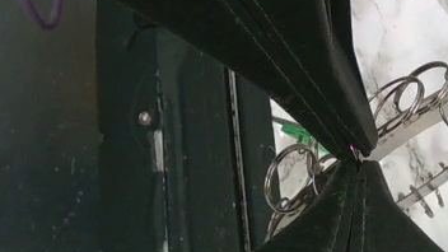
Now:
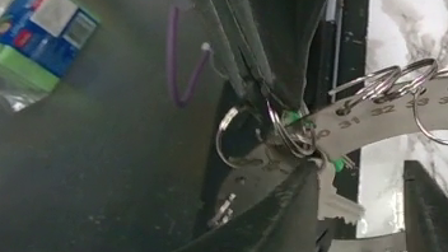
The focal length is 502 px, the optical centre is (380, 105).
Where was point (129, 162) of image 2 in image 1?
[5, 104]
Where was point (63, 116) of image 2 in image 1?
out of view
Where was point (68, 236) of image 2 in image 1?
out of view
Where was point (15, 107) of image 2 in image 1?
out of view
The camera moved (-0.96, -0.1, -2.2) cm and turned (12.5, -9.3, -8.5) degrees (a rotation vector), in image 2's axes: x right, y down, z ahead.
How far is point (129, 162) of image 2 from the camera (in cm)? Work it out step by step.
In image 1: (5, 104)
Lens distortion: too large to triangulate
Depth by eye ≈ 53.7 cm
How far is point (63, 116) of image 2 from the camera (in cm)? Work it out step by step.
In image 1: out of view, so can't triangulate
Depth by eye ≈ 60.5 cm
